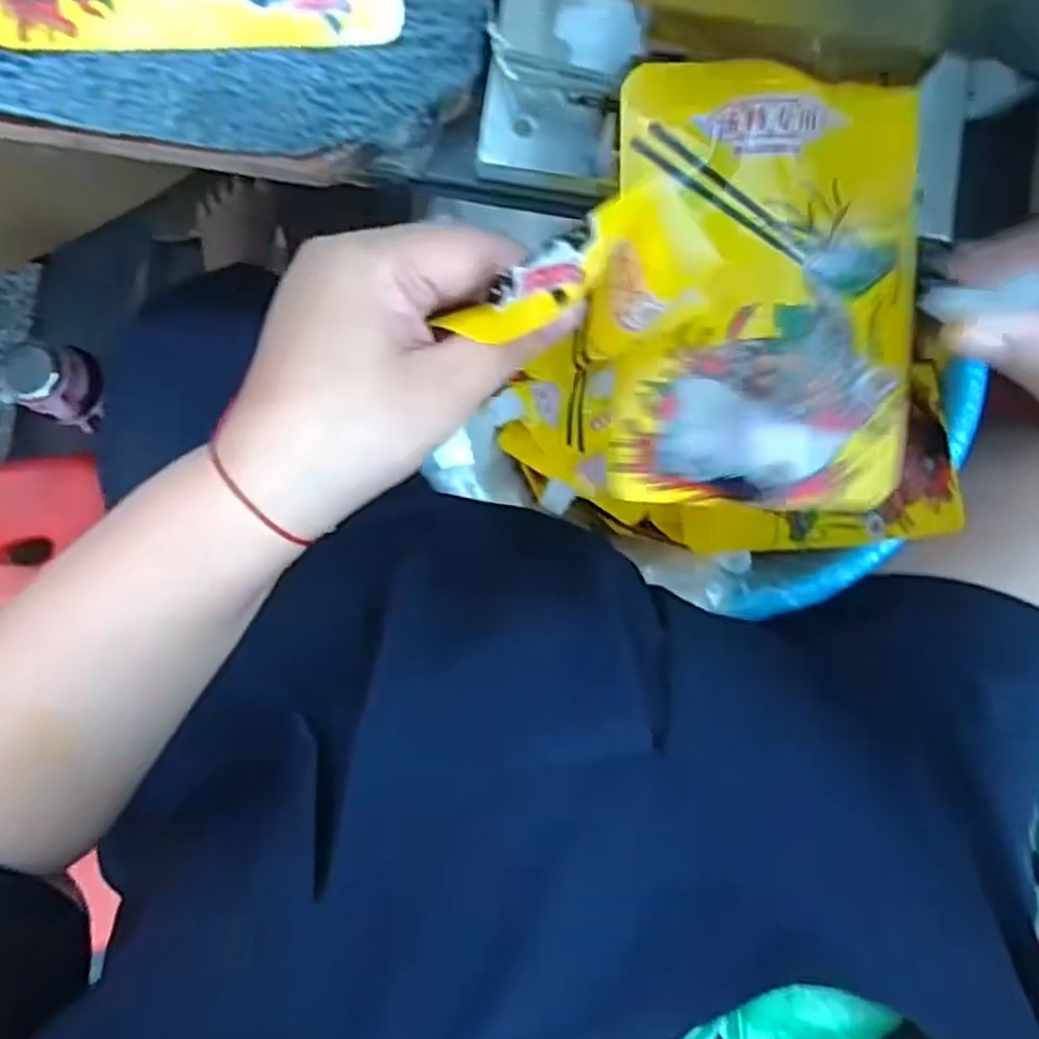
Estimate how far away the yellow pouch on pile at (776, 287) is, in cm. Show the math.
Edge pixels: (762, 61), (762, 509)
Physical size ≈ 18.3 cm
Size in the image = 509 - 61 = 448 px
Focal length ≈ 790 px
Distance from the camera = focal length × physical size / size in the image = 790 × 18.3 / 448 = 32.3 cm
